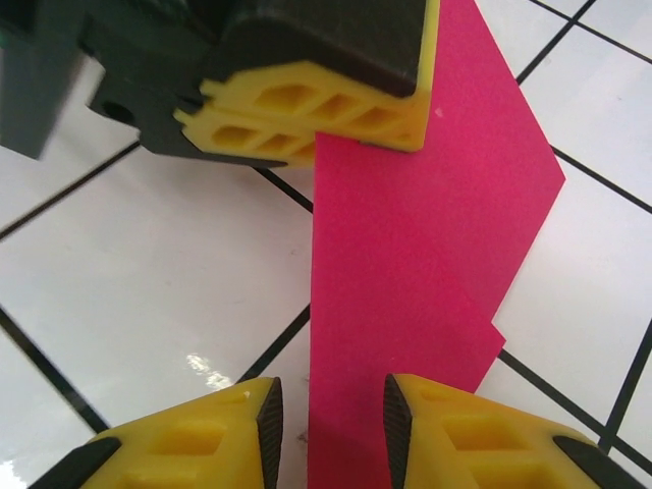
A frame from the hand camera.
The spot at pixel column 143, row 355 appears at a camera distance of 5.0 inches.
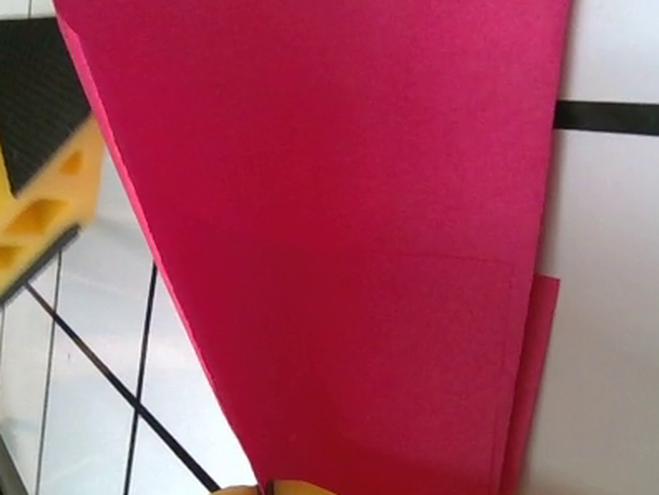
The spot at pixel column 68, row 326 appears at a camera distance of 10.6 inches.
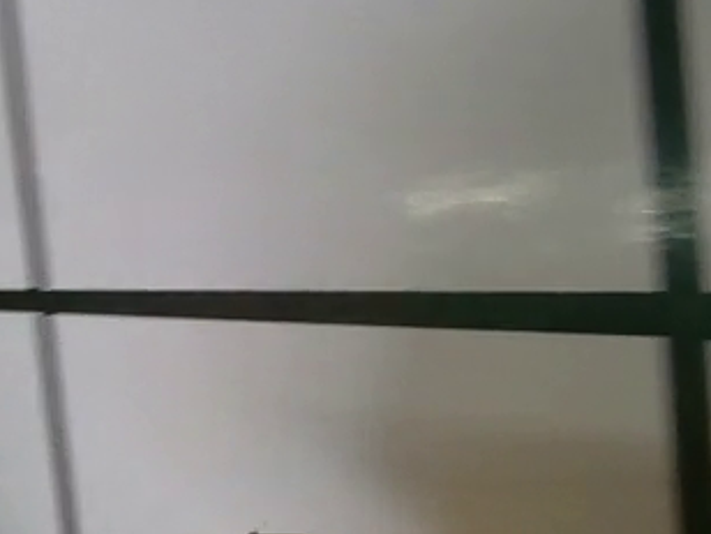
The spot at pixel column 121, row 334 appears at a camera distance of 5.2 inches.
